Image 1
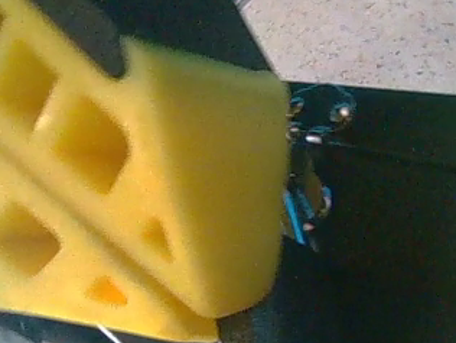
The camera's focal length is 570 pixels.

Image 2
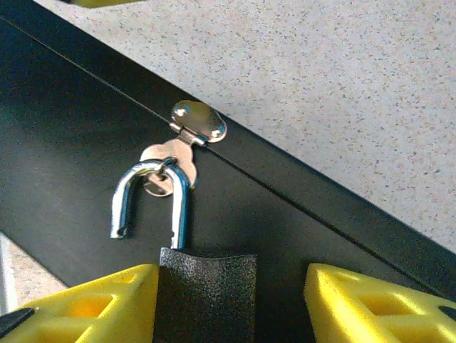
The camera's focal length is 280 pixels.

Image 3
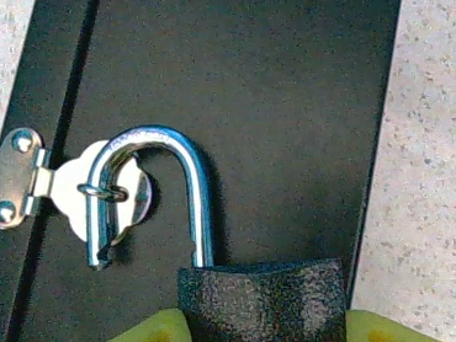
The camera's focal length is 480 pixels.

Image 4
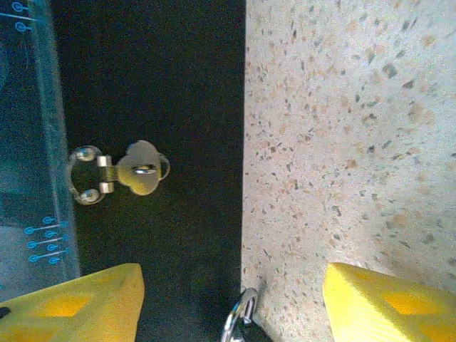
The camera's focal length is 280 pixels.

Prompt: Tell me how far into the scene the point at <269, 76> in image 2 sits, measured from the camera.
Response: Around 12.0 in.

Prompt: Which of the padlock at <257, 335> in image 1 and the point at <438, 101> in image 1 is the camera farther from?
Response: The point at <438, 101> in image 1 is further away.

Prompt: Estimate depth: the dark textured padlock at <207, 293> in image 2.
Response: About 3.2 in from the camera.

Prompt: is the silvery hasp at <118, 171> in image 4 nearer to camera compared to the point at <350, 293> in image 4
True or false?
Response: False.

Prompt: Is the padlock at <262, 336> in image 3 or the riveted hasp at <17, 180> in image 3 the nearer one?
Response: The padlock, by the look of it.

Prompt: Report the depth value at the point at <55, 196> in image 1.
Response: Around 3.2 in.

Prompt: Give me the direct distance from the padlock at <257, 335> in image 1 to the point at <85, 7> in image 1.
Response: About 2.0 in, straight-line.

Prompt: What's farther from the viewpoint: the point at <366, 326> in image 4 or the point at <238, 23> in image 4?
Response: Probably the point at <238, 23> in image 4.

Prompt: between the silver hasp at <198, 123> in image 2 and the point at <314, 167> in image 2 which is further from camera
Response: Probably the point at <314, 167> in image 2.

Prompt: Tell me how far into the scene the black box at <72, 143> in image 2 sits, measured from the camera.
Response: The depth is 4.4 in.

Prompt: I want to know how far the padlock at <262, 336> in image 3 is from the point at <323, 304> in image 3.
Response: About 0.5 in apart.

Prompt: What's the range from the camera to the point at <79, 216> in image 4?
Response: Maybe 4.4 in.

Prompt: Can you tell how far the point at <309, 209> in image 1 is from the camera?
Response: Close to 4.9 in.

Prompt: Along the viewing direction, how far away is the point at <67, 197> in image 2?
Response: The camera is 4.3 in from the point at <67, 197> in image 2.

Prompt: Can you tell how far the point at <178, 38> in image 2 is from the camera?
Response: I'd say 12.8 in.

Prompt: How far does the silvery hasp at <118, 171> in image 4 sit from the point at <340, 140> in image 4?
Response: Estimated: 3.5 in.

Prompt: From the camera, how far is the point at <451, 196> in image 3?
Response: That's 10.1 in.

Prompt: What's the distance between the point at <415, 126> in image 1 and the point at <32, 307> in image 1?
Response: roughly 3.1 in

